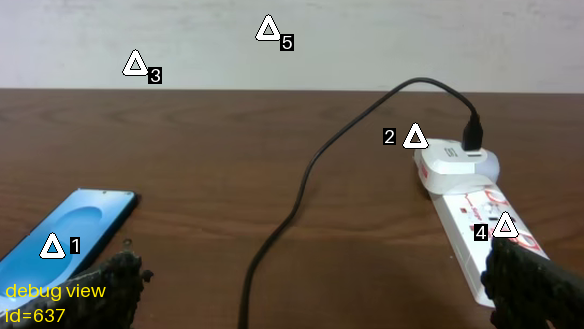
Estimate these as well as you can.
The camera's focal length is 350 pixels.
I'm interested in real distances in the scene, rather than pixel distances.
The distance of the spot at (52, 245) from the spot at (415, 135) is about 16.6 inches.
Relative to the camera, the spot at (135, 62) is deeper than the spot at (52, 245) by 11.4 inches.
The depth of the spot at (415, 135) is 18.5 inches.
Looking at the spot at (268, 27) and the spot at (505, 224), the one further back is the spot at (268, 27).
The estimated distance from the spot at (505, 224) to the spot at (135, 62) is 23.3 inches.
